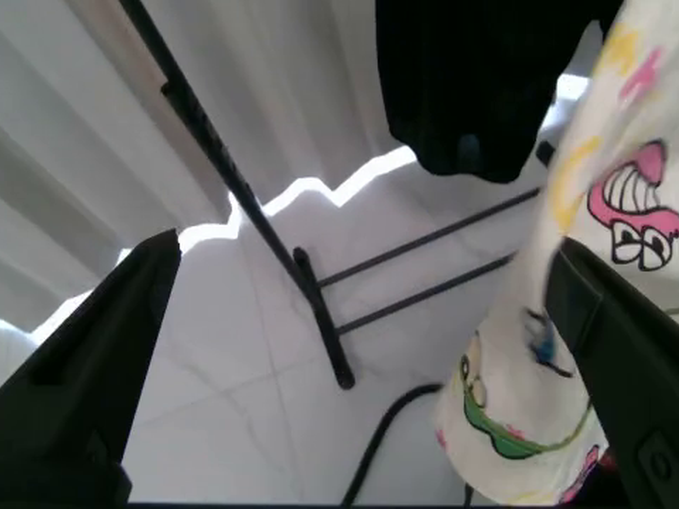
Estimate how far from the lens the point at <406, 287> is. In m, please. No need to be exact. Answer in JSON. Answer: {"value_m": 1.16}
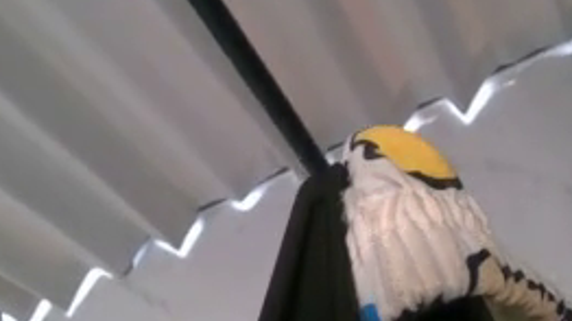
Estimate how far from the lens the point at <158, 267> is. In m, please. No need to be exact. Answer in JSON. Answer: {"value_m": 1.69}
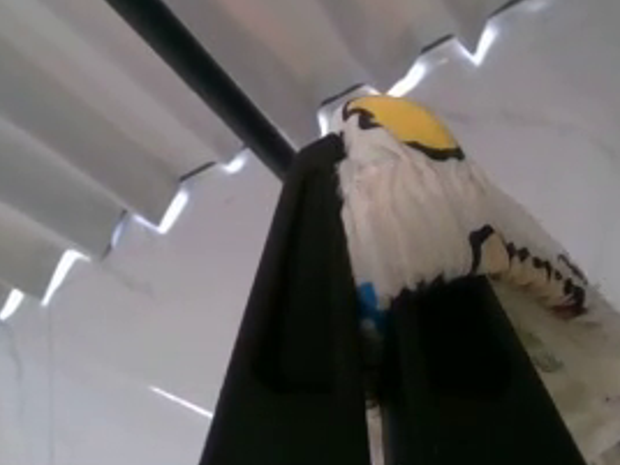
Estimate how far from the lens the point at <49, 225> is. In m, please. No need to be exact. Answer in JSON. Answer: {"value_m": 1.54}
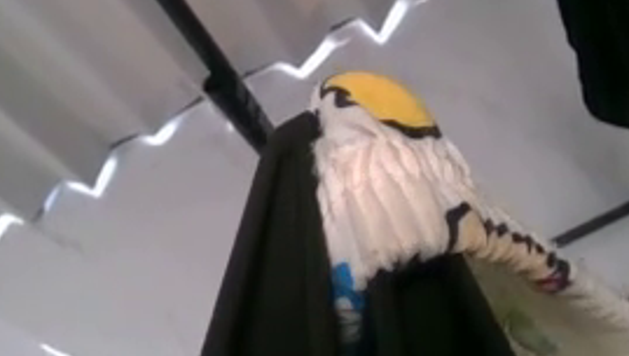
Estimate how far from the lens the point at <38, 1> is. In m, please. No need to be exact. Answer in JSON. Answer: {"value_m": 1.36}
